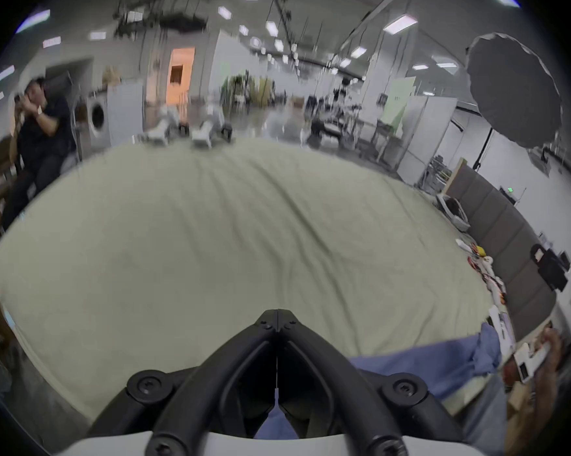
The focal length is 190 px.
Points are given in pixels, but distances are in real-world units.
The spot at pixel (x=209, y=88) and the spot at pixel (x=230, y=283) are 721.7 cm apart.
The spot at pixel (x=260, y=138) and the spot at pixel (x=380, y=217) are 72.9 cm apart.
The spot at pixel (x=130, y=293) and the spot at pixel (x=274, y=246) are 25.7 cm apart.
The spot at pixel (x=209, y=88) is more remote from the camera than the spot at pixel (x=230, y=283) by 460.6 cm.
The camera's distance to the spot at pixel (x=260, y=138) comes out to 92.4 cm.
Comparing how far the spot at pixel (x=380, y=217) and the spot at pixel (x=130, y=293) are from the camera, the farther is the spot at pixel (x=380, y=217).
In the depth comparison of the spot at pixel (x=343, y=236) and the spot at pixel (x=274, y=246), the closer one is the spot at pixel (x=274, y=246).
